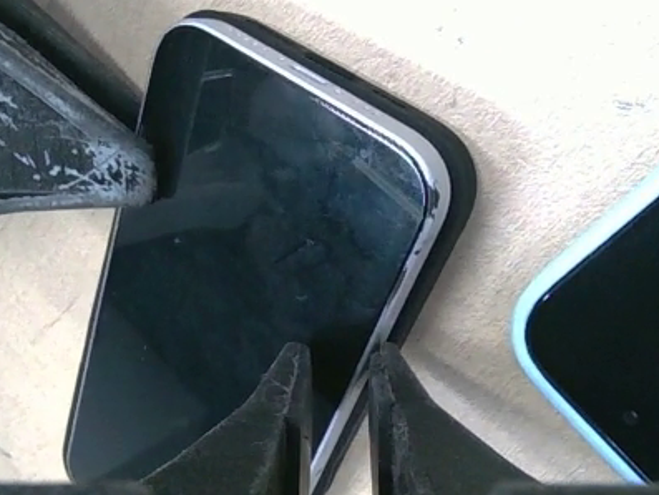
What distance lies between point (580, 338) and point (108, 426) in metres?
0.13

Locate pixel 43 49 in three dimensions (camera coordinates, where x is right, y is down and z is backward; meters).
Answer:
(-0.060, -0.042, -0.156)

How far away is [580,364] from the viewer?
130mm

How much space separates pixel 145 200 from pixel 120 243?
0.02 metres

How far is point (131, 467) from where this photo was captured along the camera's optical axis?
195 mm

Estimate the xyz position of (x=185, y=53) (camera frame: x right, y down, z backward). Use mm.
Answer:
(-29, -39, -150)

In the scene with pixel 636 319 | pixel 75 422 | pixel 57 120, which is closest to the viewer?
pixel 636 319

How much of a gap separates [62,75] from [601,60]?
0.10m

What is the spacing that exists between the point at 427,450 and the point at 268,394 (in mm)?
32

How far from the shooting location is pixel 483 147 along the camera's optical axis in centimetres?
14.1

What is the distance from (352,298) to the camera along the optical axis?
0.14 m

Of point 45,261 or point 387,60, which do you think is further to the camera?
point 45,261

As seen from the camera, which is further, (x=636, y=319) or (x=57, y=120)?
(x=57, y=120)

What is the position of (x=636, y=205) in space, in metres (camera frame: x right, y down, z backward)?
(0.051, -0.007, -0.118)

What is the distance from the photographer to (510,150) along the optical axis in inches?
5.46

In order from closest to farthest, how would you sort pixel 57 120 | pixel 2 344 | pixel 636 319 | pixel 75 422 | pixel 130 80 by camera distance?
pixel 636 319 < pixel 57 120 < pixel 130 80 < pixel 75 422 < pixel 2 344

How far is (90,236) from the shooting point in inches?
8.01

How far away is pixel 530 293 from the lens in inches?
5.18

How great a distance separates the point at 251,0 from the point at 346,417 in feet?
0.30

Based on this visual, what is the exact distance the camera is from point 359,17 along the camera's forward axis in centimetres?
14.7

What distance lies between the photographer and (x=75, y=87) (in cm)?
16.1

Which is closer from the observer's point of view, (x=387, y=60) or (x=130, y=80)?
(x=387, y=60)

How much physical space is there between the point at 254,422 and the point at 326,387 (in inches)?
2.09
